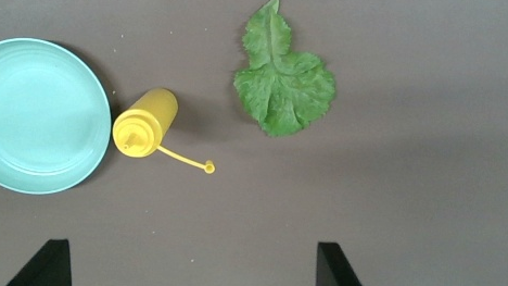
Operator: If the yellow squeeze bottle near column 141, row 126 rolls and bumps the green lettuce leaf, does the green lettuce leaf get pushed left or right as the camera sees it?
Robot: right
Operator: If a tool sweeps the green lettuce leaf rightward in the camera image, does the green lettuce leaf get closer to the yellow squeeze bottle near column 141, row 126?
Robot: no
